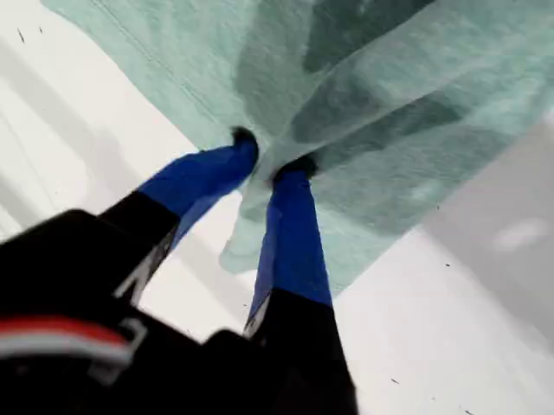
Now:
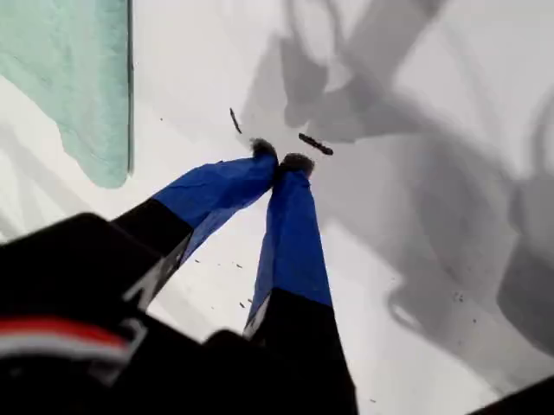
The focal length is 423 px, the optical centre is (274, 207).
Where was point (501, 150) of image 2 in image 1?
out of view
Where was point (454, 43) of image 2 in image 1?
out of view
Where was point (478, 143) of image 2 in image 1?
out of view
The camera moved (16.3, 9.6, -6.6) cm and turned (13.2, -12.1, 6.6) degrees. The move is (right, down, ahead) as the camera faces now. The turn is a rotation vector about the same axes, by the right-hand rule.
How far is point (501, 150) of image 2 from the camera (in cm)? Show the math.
In image 1: out of view, so can't triangulate
Estimated depth ≈ 12.8 cm
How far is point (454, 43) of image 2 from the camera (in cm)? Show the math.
In image 1: out of view, so can't triangulate
Estimated depth ≈ 12.3 cm
